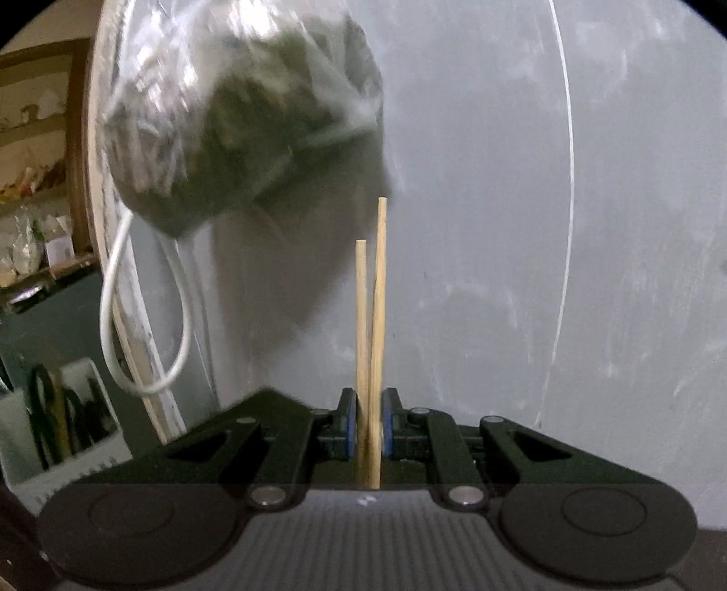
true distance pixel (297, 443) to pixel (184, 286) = 19.8 inches.
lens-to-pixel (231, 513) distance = 1.7 inches.
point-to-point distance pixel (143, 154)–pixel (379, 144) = 8.0 inches.
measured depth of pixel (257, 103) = 7.3 inches.
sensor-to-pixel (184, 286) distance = 19.2 inches.
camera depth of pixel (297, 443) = 3.0 inches.
